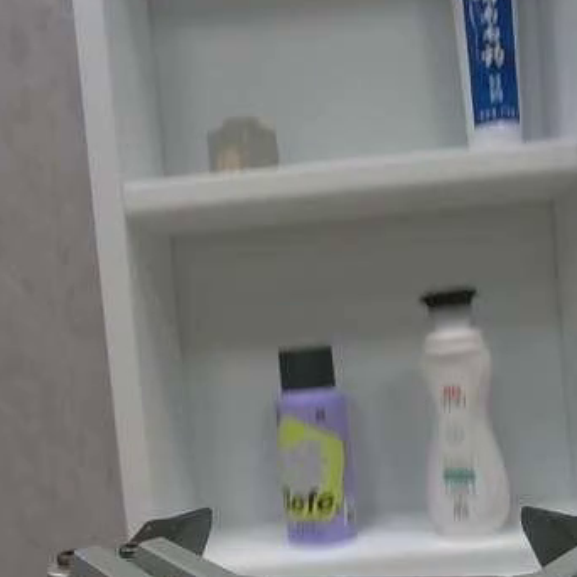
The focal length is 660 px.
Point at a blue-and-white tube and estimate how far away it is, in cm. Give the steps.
Position in the image: (486, 43)
Opposite edges: (459, 51), (517, 49)
Size in pixels = sqrt((517 - 459)^2 + (51 - 49)^2) = 58 px
True size: about 3.4 cm
Distance from the camera = focal length * true size / size in pixels = 660 * 3.4 / 58 = 38.7 cm
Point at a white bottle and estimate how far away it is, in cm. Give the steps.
Position in the image: (464, 434)
Opposite edges: (448, 289), (473, 534)
Size in pixels = sqrt((473 - 448)^2 + (534 - 289)^2) = 246 px
True size: about 13.6 cm
Distance from the camera = focal length * true size / size in pixels = 660 * 13.6 / 246 = 36.5 cm
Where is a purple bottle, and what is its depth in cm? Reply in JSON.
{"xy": [312, 469], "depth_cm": 36.8}
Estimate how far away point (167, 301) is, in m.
0.420
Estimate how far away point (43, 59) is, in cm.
43.2
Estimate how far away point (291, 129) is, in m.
0.443
